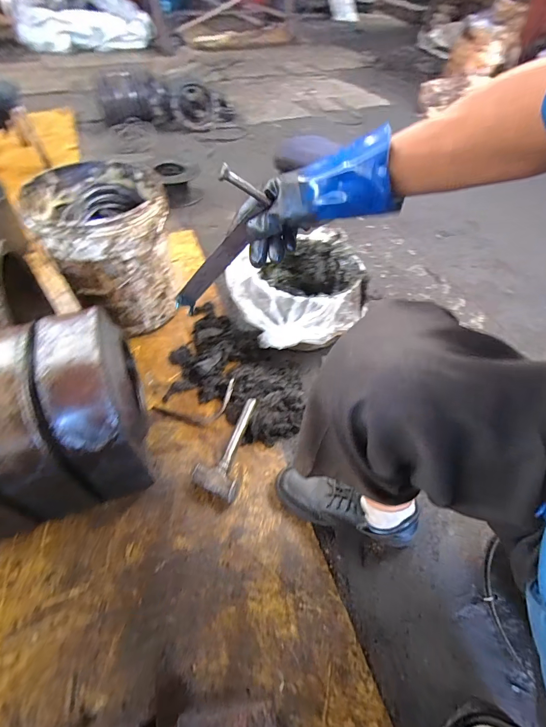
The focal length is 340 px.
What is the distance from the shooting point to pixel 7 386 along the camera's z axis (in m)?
0.496

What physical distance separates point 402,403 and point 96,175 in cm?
99.1

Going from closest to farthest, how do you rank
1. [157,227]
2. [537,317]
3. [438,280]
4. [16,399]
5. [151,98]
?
[16,399] → [157,227] → [537,317] → [438,280] → [151,98]

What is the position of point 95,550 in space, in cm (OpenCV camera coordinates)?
(-32.7, 34.5, 63.4)

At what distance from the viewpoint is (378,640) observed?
0.566 metres

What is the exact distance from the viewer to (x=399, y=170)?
382 millimetres

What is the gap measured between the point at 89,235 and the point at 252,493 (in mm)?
630

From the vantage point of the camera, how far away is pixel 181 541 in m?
0.649

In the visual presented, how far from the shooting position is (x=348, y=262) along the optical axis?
0.959 metres

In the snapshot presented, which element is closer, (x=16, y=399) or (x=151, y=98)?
(x=16, y=399)

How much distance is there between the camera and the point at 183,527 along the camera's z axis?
664 millimetres

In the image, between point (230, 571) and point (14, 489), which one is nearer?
point (14, 489)

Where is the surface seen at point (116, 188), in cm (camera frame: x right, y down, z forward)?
(-35.9, -40.2, 78.8)

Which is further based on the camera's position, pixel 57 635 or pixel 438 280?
pixel 438 280

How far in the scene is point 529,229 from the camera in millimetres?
1279

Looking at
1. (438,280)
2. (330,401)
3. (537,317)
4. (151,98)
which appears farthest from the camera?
(151,98)

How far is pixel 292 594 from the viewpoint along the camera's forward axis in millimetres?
599

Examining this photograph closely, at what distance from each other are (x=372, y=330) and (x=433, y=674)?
0.606 m

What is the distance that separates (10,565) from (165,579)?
278 millimetres

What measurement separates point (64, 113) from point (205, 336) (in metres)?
2.053

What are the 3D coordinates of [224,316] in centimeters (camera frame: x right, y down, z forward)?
(-14.1, -13.7, 100.4)

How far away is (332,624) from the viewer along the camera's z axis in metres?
0.574

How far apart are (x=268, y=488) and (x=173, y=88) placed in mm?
2358
